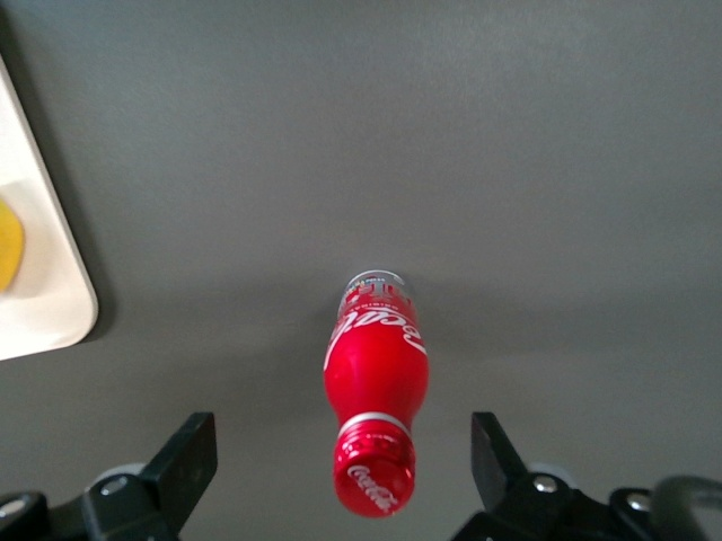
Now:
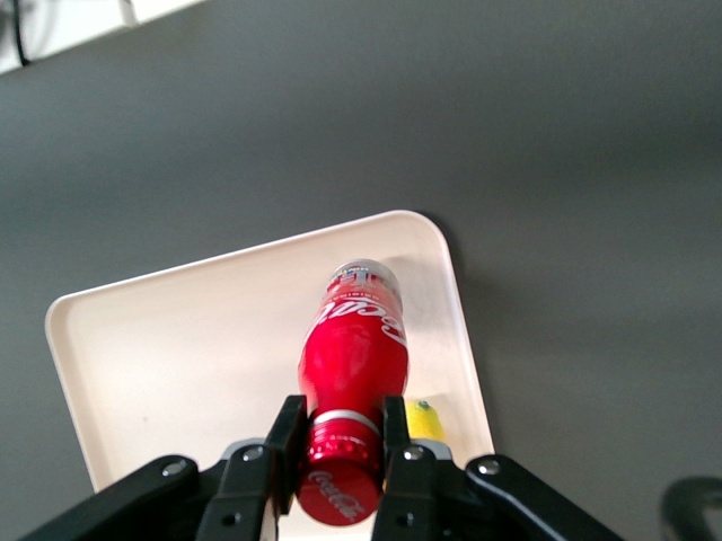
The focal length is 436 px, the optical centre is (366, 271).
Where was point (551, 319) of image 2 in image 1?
[82, 72]
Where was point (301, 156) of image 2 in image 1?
out of view
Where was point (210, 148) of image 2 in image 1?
out of view
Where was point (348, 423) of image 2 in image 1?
moved
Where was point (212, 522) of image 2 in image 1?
on the gripper
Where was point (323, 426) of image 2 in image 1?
moved
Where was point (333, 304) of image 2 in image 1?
moved
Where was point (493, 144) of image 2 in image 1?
out of view
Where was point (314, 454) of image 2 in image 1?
moved
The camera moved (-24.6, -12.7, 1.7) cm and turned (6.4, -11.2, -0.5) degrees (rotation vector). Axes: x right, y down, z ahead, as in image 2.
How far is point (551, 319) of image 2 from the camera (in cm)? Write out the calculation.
Match in image 1: (82, 72)
Lens distortion: small
Without the rotation = (82, 72) rotated by (-6.4, 11.2, 0.5) degrees = (201, 142)
Parallax in x = 201 − 551 = -350 px
Pixels from centre = 201 − 366 = -165 px
Depth = (focal length × move right − pixels from centre × move ahead) / parallax = (436 × (-24.6) − (-165) × 1.7) / (-350) = (-10725.6 − (-280.5)) / (-350) = -10445.1 / (-350) = 29.8 cm
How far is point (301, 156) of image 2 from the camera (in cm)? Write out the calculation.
Match in image 1: out of view, so can't triangulate
Depth by eye ≈ 31.8 cm
